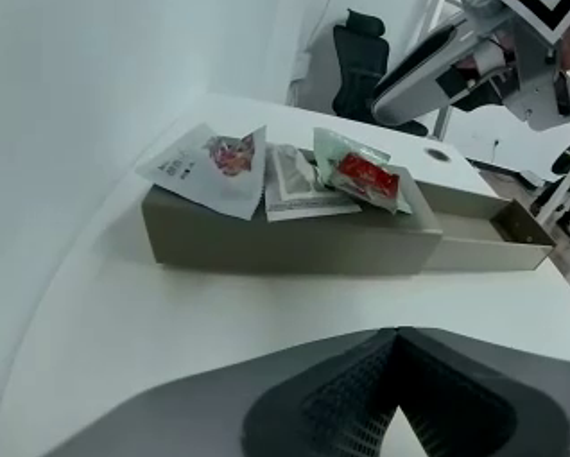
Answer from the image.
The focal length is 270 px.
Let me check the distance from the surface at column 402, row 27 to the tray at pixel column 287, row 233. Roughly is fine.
Approximately 2.24 meters
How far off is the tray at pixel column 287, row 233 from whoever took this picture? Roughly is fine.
Approximately 0.22 meters
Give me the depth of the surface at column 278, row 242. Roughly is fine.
Approximately 0.23 meters
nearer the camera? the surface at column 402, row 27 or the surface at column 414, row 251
The surface at column 414, row 251
